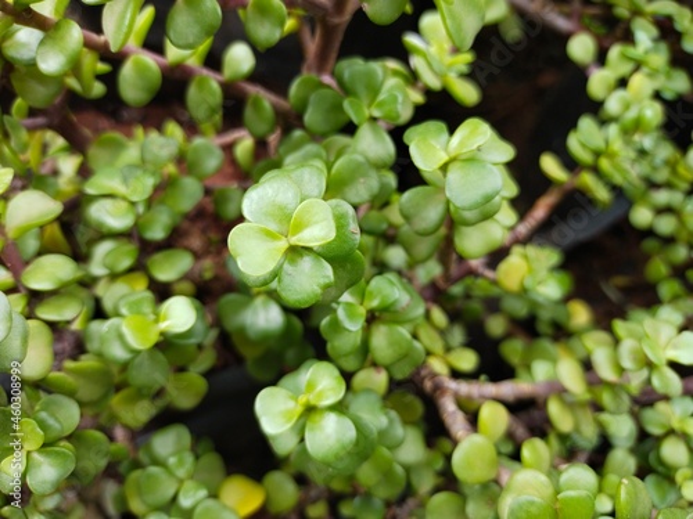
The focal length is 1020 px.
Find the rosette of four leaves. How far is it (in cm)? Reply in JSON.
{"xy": [297, 237], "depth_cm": 19.9}
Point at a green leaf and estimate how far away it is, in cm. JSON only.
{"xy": [257, 248], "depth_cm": 19.9}
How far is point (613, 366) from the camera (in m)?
0.259
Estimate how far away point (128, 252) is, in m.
0.257
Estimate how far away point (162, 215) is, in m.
0.261
